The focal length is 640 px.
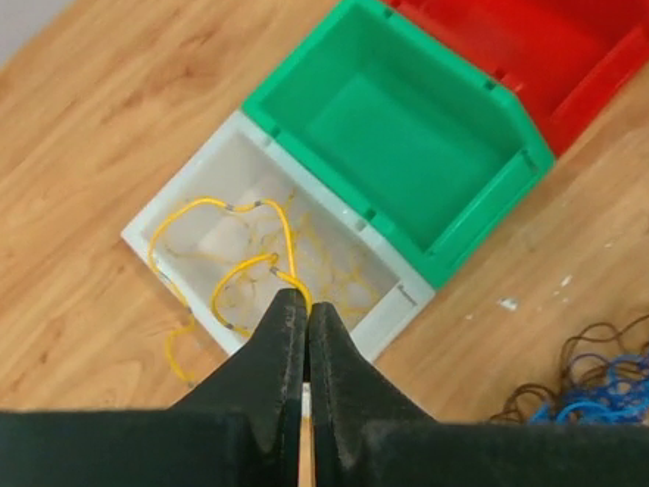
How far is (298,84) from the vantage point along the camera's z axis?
0.46m

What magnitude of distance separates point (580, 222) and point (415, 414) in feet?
1.32

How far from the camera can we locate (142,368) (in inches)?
19.54

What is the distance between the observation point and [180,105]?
21.44 inches

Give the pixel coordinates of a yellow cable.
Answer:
(239,268)

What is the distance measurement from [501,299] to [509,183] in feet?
0.27

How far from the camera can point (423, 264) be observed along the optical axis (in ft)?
1.36

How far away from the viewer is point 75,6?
0.60 m

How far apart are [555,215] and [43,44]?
484mm

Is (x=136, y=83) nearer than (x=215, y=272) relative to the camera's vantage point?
No

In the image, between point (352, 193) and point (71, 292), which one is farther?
point (71, 292)

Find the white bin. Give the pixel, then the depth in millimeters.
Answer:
(153,224), 440 millimeters

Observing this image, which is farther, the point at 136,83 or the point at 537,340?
the point at 136,83

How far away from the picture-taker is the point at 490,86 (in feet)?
1.34

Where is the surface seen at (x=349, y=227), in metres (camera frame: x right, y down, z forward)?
(0.016, -0.010, 0.404)

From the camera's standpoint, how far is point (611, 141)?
1.498ft

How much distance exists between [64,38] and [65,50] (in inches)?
0.52

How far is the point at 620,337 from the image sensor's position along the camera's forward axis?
1.397 ft

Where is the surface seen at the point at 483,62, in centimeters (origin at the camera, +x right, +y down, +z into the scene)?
(10.2, -11.6, 40.7)
